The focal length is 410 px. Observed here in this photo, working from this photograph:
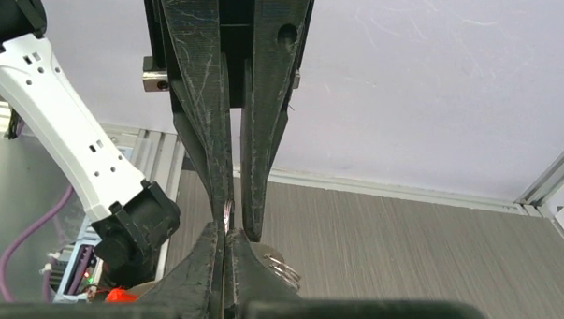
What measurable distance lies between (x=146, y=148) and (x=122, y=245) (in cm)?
33.0

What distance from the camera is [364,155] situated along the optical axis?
0.810 metres

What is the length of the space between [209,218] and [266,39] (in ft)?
1.657

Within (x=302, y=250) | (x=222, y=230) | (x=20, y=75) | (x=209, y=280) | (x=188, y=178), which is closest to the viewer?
(x=209, y=280)

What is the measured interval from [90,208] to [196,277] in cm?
36.4

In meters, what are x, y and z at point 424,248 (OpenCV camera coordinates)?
(0.230, 0.147, 0.685)

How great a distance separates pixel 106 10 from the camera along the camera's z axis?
600mm

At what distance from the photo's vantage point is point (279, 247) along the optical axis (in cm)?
61.1

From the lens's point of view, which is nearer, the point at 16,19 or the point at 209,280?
the point at 209,280

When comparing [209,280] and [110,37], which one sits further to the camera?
[110,37]

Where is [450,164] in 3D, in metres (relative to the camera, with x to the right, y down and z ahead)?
(0.326, 0.011, 0.837)

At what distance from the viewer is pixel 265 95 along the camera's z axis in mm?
151

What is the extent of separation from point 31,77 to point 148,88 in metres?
0.254

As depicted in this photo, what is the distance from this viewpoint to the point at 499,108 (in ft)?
2.497

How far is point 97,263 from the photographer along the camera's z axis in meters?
0.510

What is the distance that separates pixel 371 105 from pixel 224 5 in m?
0.611

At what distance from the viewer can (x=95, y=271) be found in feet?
1.641

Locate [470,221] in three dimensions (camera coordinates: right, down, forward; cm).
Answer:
(33.8, 11.3, 76.6)

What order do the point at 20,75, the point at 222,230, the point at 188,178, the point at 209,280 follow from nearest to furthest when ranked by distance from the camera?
1. the point at 209,280
2. the point at 222,230
3. the point at 20,75
4. the point at 188,178

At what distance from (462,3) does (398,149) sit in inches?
10.64

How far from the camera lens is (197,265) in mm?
100

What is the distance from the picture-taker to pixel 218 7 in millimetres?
142

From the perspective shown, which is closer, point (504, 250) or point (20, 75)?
point (20, 75)
